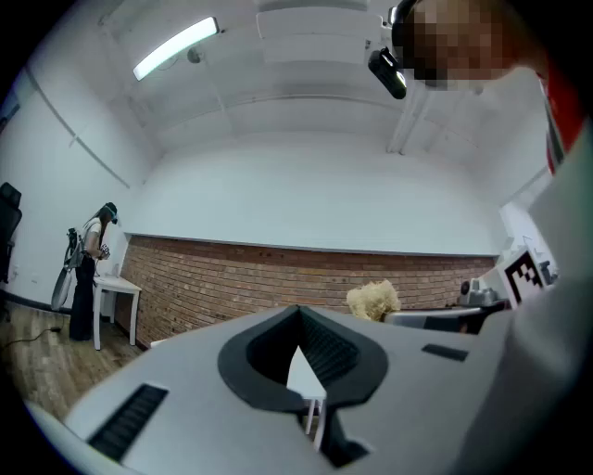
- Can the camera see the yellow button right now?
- nope
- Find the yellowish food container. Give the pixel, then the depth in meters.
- I don't see a yellowish food container.
- the depth at the sponge? Use a full sentence.
- From the lens, the sponge is about 0.13 m away.
